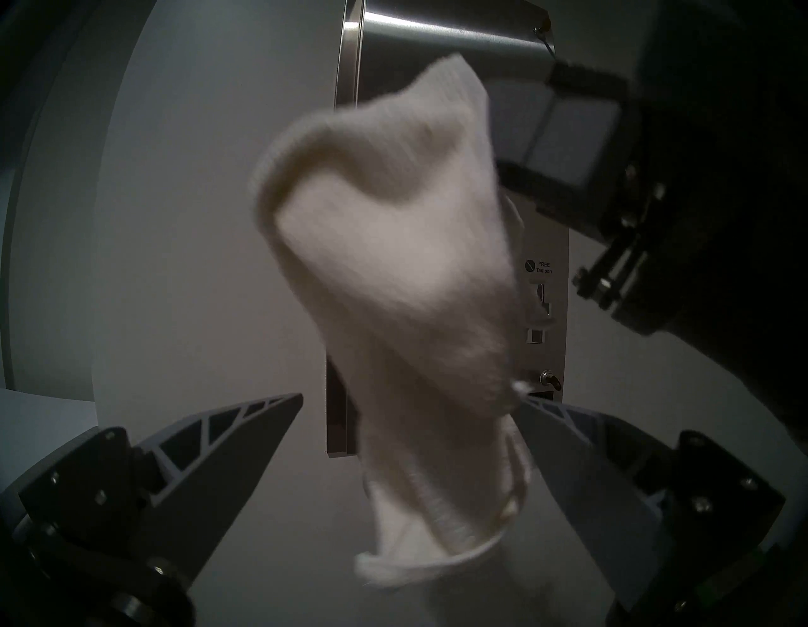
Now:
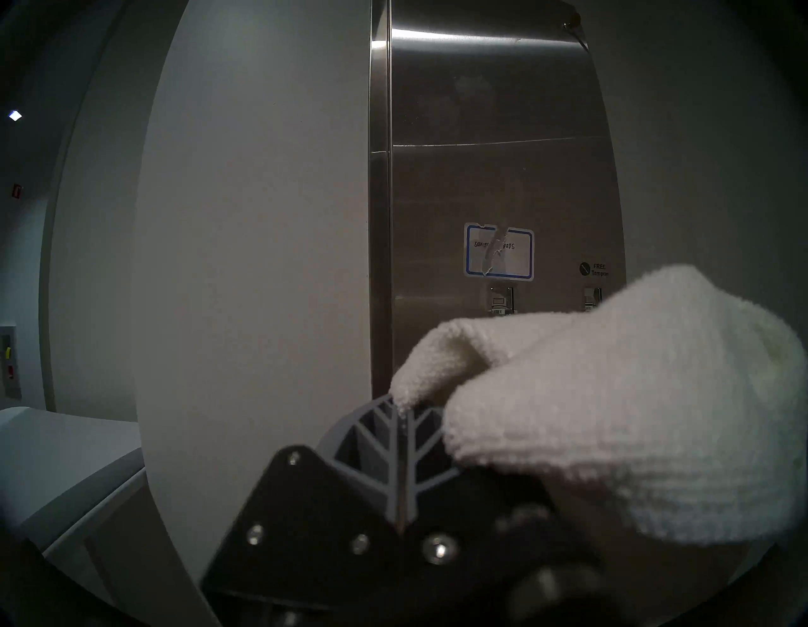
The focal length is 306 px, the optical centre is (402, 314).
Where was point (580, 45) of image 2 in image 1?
[546, 48]
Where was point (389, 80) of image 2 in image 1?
[358, 64]
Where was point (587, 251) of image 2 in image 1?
[533, 247]
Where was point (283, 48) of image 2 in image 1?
[255, 22]
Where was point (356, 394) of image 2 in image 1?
[308, 373]
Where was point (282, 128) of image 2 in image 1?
[246, 101]
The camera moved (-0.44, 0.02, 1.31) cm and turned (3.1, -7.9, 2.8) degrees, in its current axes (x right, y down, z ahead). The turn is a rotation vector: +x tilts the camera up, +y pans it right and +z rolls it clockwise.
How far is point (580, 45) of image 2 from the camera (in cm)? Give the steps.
Match in image 1: (546, 48)
Lens distortion: too large to triangulate
Estimated depth ≈ 35.9 cm
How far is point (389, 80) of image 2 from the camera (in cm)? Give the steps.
Match in image 1: (358, 64)
Lens distortion: too large to triangulate
Estimated depth ≈ 31.4 cm
